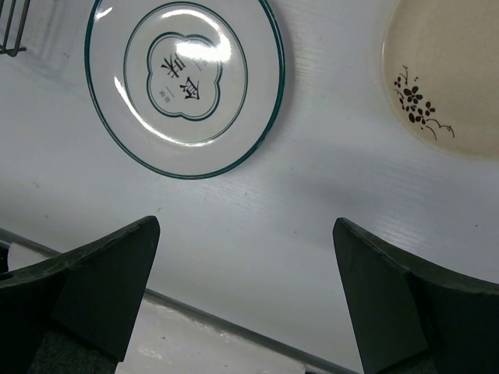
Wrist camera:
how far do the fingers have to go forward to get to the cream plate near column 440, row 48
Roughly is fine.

13 centimeters.

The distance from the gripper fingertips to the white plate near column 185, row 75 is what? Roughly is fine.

17 centimeters.

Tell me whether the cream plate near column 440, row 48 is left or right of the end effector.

Right.

